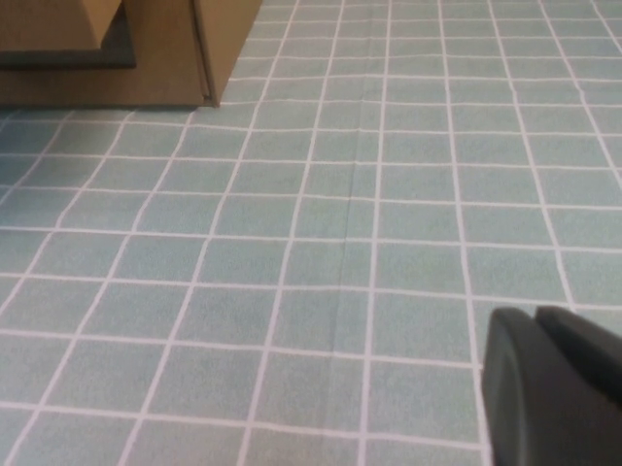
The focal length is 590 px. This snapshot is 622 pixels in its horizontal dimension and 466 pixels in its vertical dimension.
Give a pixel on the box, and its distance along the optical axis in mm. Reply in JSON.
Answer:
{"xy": [155, 68], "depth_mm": 429}

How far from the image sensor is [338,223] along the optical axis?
1.125 ft

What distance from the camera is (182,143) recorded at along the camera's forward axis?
1.372ft

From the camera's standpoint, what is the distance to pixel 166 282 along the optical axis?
314 millimetres

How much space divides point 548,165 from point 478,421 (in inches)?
7.82

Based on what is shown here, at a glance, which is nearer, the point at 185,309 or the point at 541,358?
the point at 541,358

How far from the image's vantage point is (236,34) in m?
0.51

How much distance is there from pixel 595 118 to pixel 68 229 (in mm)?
358

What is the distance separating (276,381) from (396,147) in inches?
7.94

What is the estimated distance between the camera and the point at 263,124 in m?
0.43

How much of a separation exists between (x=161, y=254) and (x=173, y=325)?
0.179 feet

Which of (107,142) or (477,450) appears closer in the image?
(477,450)

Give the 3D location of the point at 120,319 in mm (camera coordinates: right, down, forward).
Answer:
(-91, 40, 296)

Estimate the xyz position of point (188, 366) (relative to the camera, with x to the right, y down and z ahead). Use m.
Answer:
(-0.053, 0.059, 0.272)

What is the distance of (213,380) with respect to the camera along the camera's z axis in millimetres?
266

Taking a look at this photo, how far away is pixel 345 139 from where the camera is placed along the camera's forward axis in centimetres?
41.2

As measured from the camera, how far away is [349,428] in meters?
0.24

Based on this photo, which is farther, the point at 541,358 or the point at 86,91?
the point at 86,91
